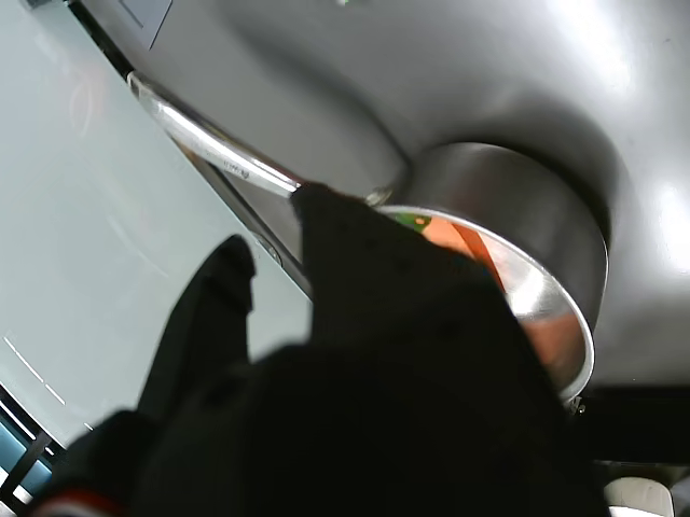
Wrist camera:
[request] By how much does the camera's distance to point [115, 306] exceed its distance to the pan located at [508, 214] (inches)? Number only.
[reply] 8.9
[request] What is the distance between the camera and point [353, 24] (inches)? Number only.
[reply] 11.7
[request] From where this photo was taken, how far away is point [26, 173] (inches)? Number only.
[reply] 16.1
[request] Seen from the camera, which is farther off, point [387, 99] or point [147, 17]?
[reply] point [147, 17]
